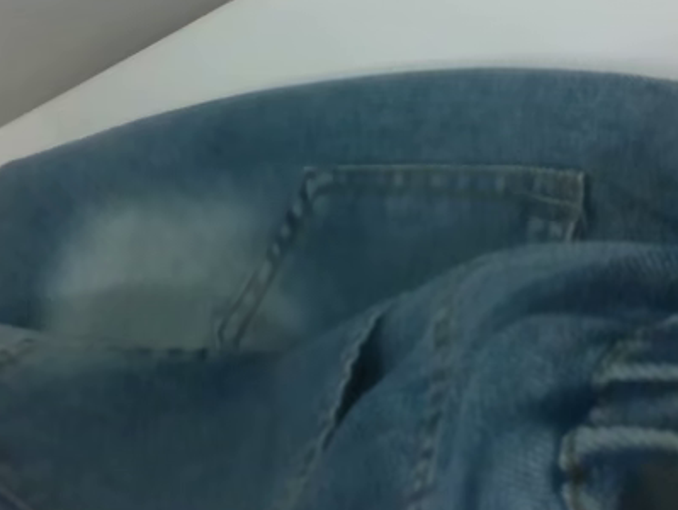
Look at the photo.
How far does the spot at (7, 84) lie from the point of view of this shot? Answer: Somewhere near 64.0 centimeters.
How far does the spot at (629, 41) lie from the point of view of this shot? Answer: Somewhere near 29.1 centimeters.
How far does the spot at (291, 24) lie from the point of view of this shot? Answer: Somewhere near 40.1 centimeters.
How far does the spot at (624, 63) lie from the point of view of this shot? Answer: Somewhere near 29.1 centimeters.
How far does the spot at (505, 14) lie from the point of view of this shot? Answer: Somewhere near 32.4 centimeters.
